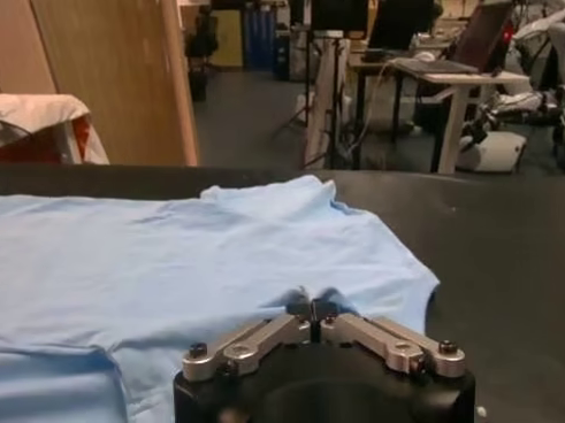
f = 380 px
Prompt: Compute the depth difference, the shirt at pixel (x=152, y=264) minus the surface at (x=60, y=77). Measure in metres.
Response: -1.32 m

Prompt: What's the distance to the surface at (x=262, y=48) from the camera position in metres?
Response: 5.96 m

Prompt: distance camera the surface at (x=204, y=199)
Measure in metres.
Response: 0.47 m

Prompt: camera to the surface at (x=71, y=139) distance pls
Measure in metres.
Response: 1.20 m

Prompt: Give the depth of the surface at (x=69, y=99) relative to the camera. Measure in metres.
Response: 1.16 m

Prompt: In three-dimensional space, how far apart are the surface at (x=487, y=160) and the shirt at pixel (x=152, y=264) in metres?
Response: 2.68 m

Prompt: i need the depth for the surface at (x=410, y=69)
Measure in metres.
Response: 1.56 m

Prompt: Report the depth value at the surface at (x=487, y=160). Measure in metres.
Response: 2.54 m

